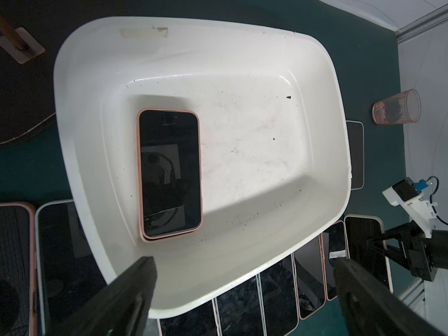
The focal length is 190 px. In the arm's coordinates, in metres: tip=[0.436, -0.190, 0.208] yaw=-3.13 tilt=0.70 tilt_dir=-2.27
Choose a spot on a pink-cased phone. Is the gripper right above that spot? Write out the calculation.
Pink-cased phone: at (170, 171)
Where the gripper would land: (183, 209)
Offset right in the picture ≈ -0.016 m
Offset up in the picture ≈ 0.046 m
Picture right, in the arm's axes = (cos(yaw), sin(yaw)) = (cos(-3.13), sin(-3.13)) = (-1.000, -0.012)
Picture up, in the arm's axes = (-sin(yaw), cos(yaw)) = (0.012, -1.000)
Move = offset right · picture right + offset up · picture up = -0.016 · (-1.000, -0.012) + 0.046 · (0.012, -1.000) = (0.017, -0.046) m
Goal = tip + move = (0.436, -0.190) + (0.017, -0.046) = (0.453, -0.236) m
Length of the move = √(0.017² + (-0.046)²) = 0.049 m
Lined up (within 0.02 m)? 0.049 ≥ 0.02, so no
